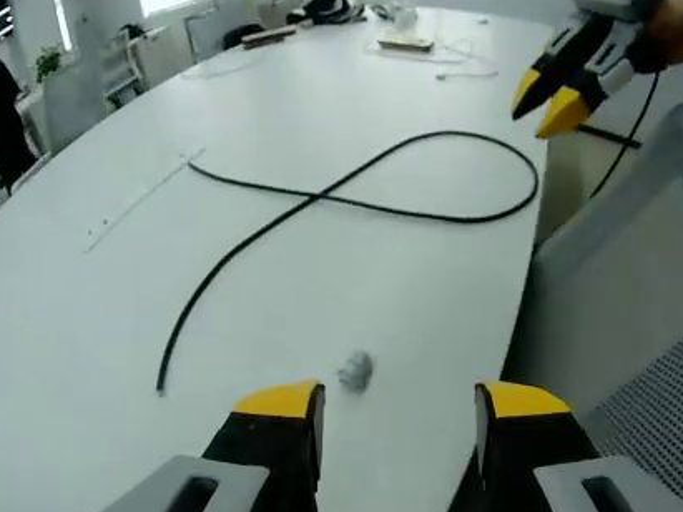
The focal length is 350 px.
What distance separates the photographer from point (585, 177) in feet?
4.923

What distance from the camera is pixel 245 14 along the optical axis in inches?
53.65

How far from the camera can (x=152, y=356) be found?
1.065 feet

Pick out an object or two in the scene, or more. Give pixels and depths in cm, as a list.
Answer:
- small grey gland (354, 366): 29.1 cm

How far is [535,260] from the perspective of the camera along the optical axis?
0.348 meters

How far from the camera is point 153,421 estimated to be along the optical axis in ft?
0.903

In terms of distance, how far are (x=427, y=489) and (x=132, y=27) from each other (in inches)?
149.31

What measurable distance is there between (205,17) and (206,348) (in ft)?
5.367

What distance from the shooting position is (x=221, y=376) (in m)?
0.306

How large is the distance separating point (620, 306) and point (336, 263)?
28.2 centimetres

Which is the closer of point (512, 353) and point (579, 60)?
point (579, 60)

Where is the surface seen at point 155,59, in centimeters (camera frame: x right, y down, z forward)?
(-184.2, -175.8, 259.0)

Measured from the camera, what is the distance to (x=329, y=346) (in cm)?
31.7

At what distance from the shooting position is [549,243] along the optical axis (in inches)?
13.24

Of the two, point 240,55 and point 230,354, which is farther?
point 240,55

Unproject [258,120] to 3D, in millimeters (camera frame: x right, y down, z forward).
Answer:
(-173, -264, 651)

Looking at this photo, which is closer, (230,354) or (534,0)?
(230,354)

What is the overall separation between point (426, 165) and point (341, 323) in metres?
0.277
